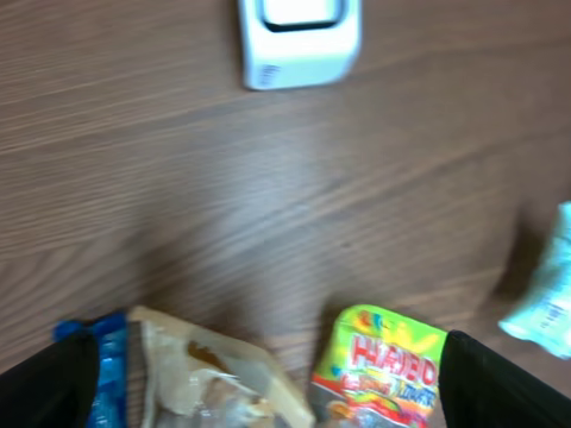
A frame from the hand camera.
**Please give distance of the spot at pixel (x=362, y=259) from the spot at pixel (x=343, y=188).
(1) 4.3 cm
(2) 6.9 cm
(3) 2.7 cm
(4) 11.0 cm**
2

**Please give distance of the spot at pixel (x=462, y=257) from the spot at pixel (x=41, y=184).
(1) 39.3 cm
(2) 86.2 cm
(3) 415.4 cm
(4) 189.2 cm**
1

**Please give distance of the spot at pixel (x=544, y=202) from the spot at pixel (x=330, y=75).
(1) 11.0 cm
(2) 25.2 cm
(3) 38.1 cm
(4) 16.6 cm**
2

